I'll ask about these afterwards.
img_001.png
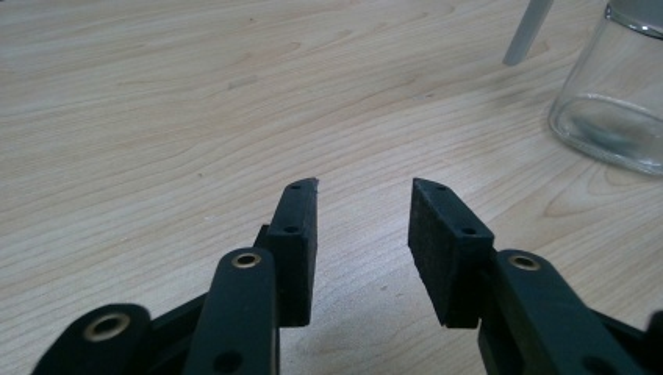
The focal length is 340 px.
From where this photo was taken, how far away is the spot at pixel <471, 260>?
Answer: Somewhere near 7.7 centimeters.
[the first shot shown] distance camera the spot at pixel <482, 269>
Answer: About 7.7 centimeters.
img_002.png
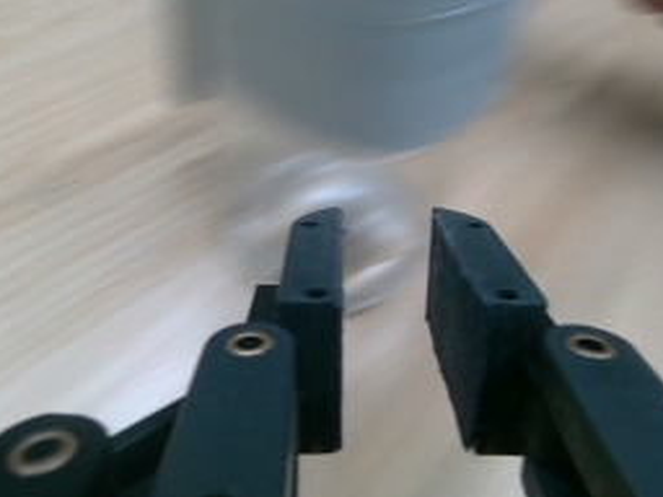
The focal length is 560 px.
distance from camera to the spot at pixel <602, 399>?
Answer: 6.1 centimeters from the camera.
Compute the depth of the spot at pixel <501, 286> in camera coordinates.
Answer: It's about 8.0 centimeters away.
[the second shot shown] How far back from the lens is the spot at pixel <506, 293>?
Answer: About 7.9 centimeters.
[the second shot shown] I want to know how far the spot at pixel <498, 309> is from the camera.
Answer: The depth is 7.5 centimeters.
